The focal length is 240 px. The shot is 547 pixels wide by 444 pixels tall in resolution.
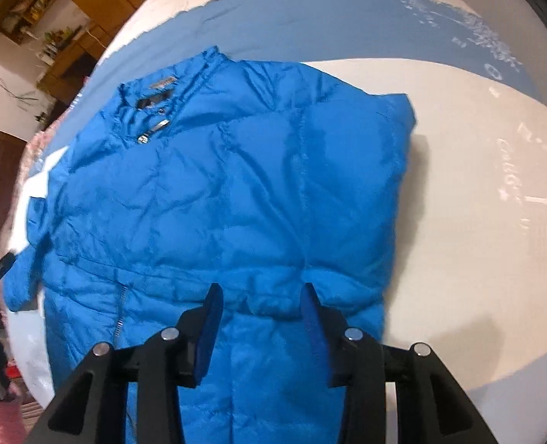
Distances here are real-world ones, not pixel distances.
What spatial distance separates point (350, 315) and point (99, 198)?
0.275 meters

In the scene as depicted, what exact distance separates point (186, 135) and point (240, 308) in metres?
0.160

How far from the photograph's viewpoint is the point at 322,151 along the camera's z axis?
0.153 metres

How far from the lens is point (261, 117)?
0.592ft

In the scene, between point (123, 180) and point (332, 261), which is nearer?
point (332, 261)

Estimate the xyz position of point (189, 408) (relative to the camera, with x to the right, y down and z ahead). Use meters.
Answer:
(-0.070, 0.161, 0.146)

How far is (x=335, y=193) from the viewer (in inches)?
5.79

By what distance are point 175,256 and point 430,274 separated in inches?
8.08

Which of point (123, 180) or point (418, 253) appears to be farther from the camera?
point (123, 180)

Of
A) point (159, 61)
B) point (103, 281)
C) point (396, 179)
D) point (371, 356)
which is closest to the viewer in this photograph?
point (371, 356)

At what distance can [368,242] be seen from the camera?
0.139m

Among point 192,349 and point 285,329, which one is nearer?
point 192,349

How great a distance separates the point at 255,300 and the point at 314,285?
0.139ft

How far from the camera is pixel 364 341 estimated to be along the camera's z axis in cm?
7.0

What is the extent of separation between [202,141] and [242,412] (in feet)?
0.758

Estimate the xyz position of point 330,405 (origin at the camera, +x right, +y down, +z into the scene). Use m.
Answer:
(0.045, 0.134, 0.131)

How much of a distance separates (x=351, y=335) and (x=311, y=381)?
96mm

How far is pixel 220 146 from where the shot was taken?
0.183 m

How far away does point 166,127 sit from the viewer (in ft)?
0.752

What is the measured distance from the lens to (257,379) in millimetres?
144

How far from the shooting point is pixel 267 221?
161mm

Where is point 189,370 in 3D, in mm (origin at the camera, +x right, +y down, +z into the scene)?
(-26, 46, 59)

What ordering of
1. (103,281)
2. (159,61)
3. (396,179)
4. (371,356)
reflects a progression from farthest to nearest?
1. (159,61)
2. (103,281)
3. (396,179)
4. (371,356)
